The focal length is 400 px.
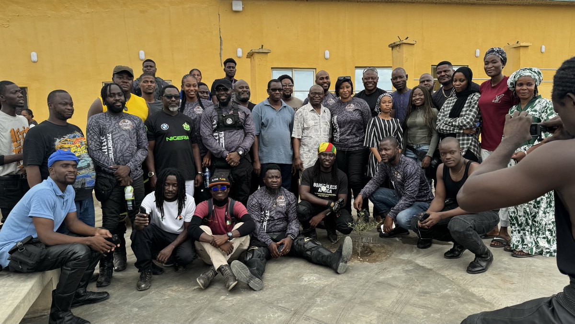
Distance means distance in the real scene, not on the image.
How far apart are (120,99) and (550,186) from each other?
13.1ft

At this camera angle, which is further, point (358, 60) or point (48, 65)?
point (358, 60)

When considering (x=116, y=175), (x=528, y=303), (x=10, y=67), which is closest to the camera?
(x=528, y=303)

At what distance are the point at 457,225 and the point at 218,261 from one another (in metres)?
2.47

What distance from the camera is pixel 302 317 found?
3256 millimetres

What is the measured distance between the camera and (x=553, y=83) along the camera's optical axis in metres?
1.68

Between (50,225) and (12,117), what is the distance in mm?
1888

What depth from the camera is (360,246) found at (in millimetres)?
4793

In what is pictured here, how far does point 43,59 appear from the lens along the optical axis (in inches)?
416

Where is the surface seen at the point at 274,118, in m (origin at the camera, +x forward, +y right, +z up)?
(5.59, -0.18, 0.61)

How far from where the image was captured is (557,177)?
155 cm

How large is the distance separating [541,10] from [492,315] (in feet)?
50.8

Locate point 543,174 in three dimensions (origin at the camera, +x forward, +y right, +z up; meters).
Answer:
(1.57, 1.01, -0.05)

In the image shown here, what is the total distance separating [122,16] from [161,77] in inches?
75.7

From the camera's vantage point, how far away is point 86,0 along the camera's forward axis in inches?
422

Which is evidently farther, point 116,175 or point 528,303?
point 116,175

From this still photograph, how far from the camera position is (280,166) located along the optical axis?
5.60 meters

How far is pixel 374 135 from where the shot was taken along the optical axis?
5.48m

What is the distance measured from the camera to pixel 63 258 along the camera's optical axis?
10.5 feet

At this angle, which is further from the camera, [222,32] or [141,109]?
[222,32]

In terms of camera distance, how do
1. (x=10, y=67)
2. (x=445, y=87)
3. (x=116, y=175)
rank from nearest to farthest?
(x=116, y=175)
(x=445, y=87)
(x=10, y=67)

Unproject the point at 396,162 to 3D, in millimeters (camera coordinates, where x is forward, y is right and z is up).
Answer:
(5145, 1407, -6)

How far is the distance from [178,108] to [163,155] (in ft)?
2.34
